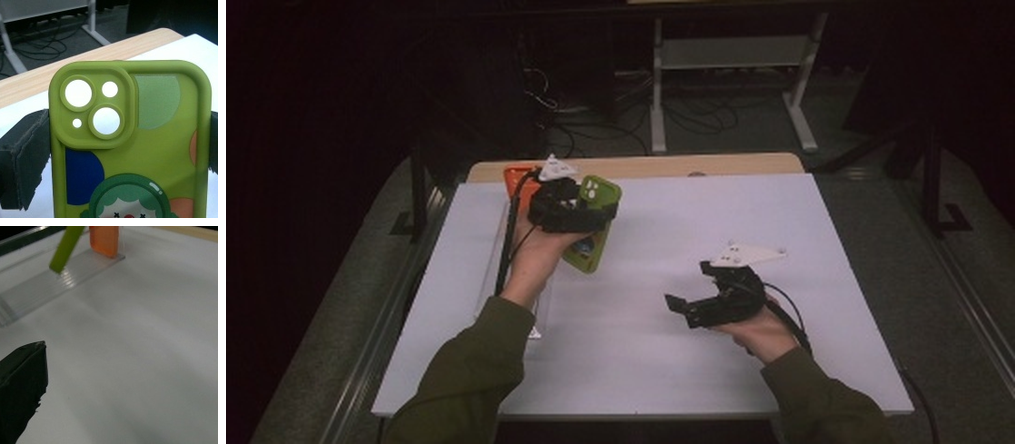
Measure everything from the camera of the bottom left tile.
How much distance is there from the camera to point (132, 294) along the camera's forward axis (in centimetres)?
29.5

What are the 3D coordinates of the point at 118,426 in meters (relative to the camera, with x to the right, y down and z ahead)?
(0.008, 0.080, 0.172)

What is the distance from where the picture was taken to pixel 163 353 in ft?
0.70

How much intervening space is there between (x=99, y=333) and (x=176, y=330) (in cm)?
9.4

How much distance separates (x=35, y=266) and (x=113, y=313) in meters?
0.23

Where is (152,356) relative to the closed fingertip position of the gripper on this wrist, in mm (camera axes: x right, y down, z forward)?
(35, 17, 102)

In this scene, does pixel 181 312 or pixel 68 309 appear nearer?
pixel 181 312

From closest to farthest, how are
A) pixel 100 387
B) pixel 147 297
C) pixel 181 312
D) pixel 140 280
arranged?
pixel 100 387
pixel 181 312
pixel 147 297
pixel 140 280

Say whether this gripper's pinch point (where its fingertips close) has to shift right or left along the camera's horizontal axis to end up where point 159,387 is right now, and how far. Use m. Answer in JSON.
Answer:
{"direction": "right", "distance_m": 0.036}

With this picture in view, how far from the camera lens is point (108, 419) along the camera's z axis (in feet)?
0.58

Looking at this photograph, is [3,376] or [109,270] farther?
[109,270]

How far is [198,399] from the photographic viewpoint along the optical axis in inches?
6.91

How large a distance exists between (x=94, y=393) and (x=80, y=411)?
0.02 metres

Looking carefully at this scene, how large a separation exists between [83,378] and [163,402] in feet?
0.28

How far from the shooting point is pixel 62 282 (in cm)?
34.8

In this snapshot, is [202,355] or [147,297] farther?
[147,297]

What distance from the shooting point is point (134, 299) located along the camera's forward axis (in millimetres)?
287

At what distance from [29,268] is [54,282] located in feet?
0.29

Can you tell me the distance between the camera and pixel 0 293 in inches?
14.12

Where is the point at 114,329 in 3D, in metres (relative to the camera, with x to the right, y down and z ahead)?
(0.006, -0.006, 0.251)

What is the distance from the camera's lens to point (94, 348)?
0.773ft

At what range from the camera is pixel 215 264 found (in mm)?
315

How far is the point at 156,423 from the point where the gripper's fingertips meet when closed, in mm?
94

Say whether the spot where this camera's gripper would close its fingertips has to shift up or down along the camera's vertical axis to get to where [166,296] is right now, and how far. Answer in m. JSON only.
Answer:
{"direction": "up", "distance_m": 0.062}

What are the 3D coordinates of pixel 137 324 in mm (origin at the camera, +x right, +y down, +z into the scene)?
(36, -13, 250)

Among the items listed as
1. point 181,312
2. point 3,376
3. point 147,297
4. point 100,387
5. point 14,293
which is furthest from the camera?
point 14,293

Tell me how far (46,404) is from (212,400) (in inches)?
6.21
